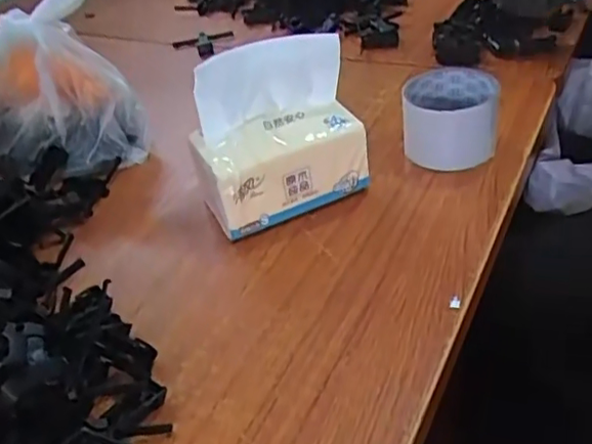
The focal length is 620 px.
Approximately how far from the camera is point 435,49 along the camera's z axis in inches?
28.96

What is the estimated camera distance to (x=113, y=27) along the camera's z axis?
39.08 inches

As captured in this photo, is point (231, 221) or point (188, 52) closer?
point (231, 221)

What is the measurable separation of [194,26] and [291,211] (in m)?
0.527

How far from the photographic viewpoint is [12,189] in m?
0.533

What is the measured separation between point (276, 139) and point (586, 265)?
401mm

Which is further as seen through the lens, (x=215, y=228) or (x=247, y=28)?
(x=247, y=28)

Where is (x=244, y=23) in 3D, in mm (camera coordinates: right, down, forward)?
(-75, -288, 896)

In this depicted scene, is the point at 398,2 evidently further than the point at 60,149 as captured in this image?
Yes

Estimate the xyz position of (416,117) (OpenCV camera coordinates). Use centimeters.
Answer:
(10.5, -9.2, 54.0)

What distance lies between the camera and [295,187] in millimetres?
510

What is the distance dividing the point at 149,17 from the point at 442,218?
668 mm

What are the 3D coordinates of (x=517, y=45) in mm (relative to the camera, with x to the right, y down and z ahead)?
(256, -204, 715)

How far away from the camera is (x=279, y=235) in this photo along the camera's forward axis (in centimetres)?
51.7

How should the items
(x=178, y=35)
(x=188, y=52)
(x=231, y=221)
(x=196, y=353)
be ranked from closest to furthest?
(x=196, y=353) < (x=231, y=221) < (x=188, y=52) < (x=178, y=35)

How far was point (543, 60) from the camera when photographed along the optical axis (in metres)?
0.683

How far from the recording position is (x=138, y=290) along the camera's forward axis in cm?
48.2

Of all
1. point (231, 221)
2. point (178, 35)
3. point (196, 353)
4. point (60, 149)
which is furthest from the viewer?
point (178, 35)

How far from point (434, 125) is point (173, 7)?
595mm

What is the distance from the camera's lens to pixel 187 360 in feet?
1.404

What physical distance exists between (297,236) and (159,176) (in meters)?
0.179

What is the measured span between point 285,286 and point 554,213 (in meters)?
0.392

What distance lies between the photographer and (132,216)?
56.9 cm
